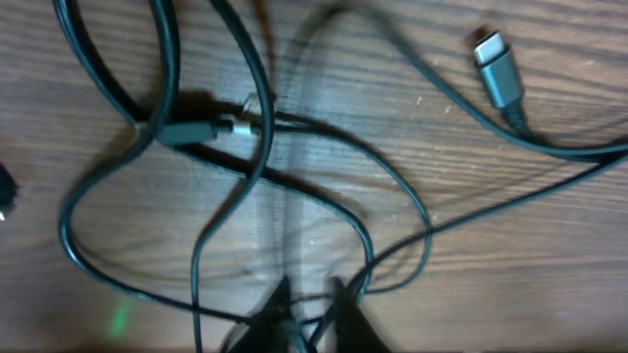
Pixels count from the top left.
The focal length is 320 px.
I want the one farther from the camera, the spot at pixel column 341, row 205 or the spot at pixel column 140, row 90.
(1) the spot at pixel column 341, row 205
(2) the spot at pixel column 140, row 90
(1)

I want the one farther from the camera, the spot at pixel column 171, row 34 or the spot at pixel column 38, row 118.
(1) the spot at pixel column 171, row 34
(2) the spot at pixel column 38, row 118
(2)

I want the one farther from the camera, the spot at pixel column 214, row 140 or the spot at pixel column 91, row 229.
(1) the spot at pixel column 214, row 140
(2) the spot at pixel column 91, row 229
(2)

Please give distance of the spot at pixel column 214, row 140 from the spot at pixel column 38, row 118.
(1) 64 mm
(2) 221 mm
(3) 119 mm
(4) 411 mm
(1)

